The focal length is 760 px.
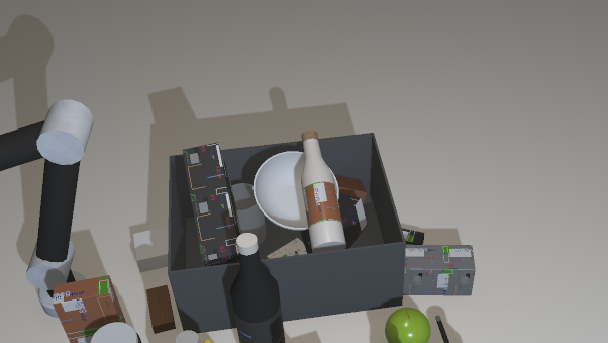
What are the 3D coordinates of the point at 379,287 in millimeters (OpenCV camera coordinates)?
(134, 207, 1344)

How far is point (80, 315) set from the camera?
1231mm

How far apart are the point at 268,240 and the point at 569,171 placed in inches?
26.47

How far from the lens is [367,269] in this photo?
130.7 centimetres

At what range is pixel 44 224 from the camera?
1273 millimetres

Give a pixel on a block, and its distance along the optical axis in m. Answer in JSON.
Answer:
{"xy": [161, 309], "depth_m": 1.385}

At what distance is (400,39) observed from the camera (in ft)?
6.72

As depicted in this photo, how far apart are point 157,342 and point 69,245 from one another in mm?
236

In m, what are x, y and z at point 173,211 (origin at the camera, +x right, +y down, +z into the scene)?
(-0.238, 0.074, 1.392)

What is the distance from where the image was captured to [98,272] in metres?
1.49

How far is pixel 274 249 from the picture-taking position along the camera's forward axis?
4.935 feet

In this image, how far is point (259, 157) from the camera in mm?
1498

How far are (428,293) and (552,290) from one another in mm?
233

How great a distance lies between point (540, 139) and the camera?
1.72 meters

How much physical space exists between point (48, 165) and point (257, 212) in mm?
417
